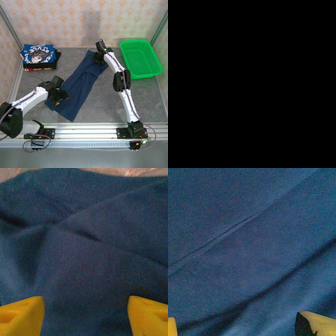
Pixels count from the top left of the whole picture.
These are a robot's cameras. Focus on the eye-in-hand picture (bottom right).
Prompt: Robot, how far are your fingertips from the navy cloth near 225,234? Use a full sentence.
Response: From the end effector fingertips to the navy cloth near 225,234 it is 6.1 centimetres.

